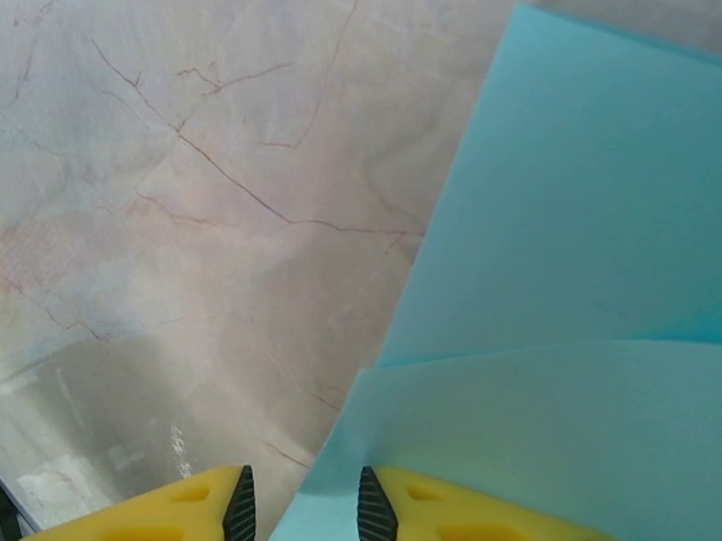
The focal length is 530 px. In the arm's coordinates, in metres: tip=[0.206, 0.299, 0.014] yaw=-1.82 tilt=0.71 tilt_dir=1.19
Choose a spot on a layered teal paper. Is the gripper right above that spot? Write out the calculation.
Layered teal paper: at (584, 227)
Going straight down, the gripper lands at: (331, 474)
Error right in the image ≈ 0.034 m
Error up in the image ≈ 0.052 m
Image right, in the arm's axes = (cos(yaw), sin(yaw)) = (cos(-1.82), sin(-1.82)) = (-0.247, -0.969)
Image up, in the arm's axes = (-sin(yaw), cos(yaw)) = (0.969, -0.247)
Move = error right * image right + error up * image up = 0.034 * (-0.247, -0.969) + 0.052 * (0.969, -0.247) = (0.042, -0.046) m
Goal = tip + move = (0.206, 0.299) + (0.042, -0.046) = (0.248, 0.253) m
Length of the move = sqrt(0.042^2 + (-0.046)^2) = 0.062 m
Lined up (within 0.02 m)? 0.062 >= 0.02, so no
